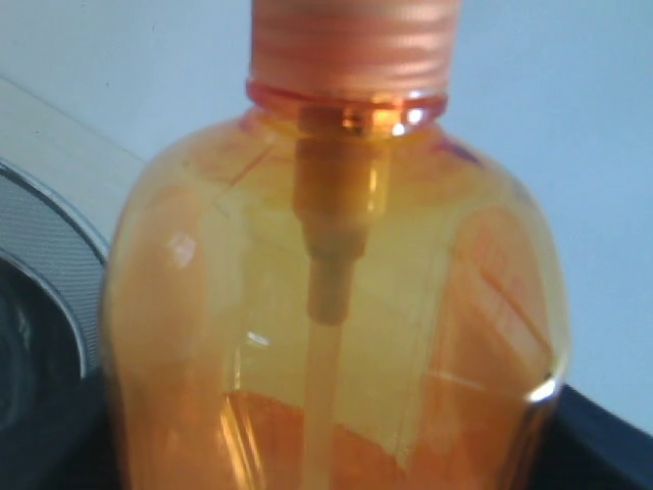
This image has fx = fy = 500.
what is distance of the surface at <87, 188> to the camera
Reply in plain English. Estimated at 37.7 cm.
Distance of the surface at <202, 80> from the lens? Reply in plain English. About 41.7 cm.
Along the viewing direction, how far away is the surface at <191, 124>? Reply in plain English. Roughly 43.4 cm from the viewpoint.
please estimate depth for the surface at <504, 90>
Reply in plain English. It's roughly 38.7 cm from the lens.
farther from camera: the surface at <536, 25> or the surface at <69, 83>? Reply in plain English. The surface at <69, 83> is the more distant one.
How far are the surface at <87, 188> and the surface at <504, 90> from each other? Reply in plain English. Around 32.3 cm.
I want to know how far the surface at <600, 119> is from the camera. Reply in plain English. The camera is 38.3 cm from the surface at <600, 119>.
